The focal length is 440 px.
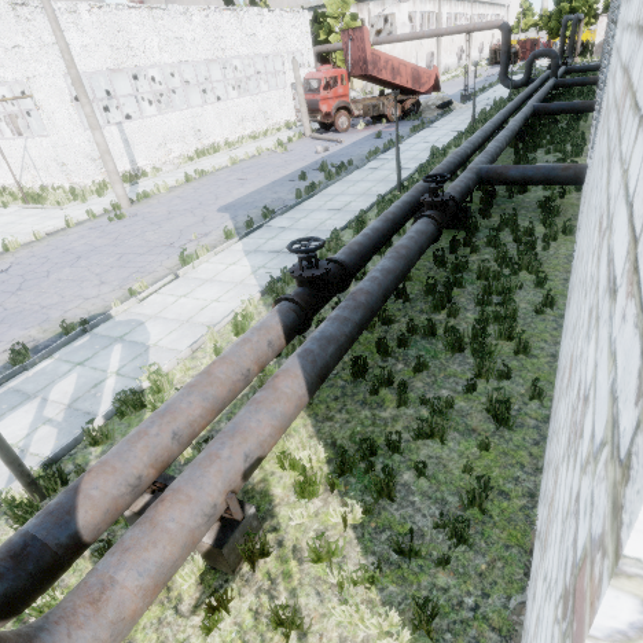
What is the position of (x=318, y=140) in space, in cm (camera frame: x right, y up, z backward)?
(-10, 1183, -3030)

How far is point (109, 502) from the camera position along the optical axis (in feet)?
14.5

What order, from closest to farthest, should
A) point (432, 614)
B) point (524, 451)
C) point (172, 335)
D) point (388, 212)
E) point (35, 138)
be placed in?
1. point (432, 614)
2. point (524, 451)
3. point (172, 335)
4. point (388, 212)
5. point (35, 138)

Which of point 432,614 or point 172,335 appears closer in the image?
point 432,614

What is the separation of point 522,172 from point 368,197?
575 cm

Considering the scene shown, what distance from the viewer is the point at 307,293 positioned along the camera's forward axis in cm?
759

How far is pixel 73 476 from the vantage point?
6.38 metres

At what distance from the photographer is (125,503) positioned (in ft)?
15.0

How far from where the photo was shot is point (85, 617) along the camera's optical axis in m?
3.26

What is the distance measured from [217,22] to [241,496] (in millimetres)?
34474

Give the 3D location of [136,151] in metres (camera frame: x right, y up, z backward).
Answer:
(-10.56, 9.67, -27.10)

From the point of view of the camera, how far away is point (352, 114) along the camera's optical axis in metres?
31.6

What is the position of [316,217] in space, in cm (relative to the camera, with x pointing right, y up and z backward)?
(-10, 352, -1557)

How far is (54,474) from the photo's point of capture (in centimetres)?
614

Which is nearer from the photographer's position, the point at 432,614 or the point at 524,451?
the point at 432,614

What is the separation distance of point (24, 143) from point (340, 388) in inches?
1033

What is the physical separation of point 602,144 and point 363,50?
99.0 ft

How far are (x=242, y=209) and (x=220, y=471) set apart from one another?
48.3 ft

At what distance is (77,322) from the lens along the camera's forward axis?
10.9 m

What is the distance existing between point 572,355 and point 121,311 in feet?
33.5

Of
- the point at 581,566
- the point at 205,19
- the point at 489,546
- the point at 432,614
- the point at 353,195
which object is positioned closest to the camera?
the point at 581,566

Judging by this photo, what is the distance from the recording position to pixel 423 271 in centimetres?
1066

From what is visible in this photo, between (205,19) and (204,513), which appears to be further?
(205,19)
